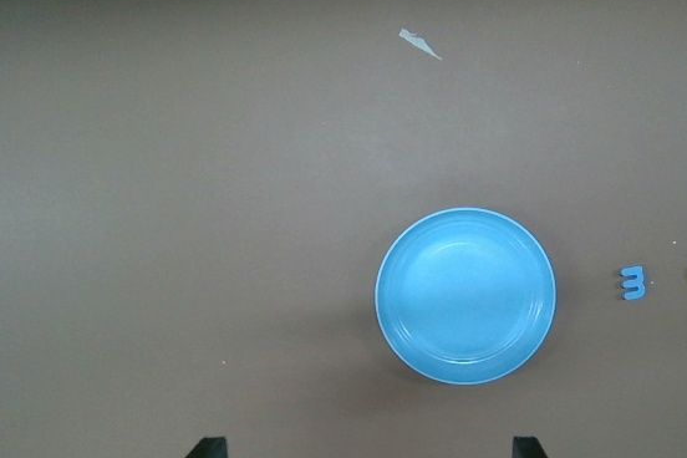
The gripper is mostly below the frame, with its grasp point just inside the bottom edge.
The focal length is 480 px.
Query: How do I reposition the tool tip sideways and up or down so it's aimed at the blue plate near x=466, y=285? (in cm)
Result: 8.2 cm to the right, 0.6 cm up
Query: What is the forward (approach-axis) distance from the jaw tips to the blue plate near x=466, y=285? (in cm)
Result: around 38.3 cm
